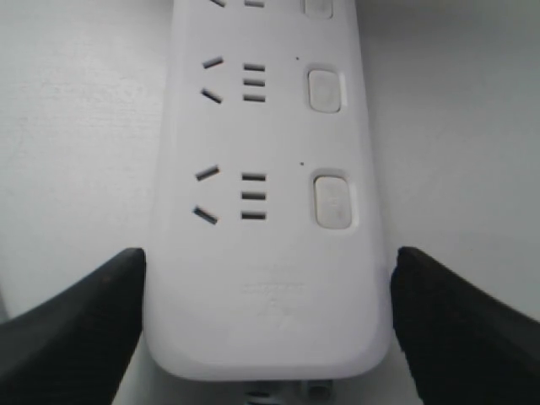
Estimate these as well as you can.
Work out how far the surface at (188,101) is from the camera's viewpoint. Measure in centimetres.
12.8 cm.
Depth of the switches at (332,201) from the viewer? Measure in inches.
4.8 in.
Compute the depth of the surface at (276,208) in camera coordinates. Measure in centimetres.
11.8 cm.
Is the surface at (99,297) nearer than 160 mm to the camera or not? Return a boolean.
True
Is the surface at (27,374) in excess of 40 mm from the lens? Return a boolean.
True
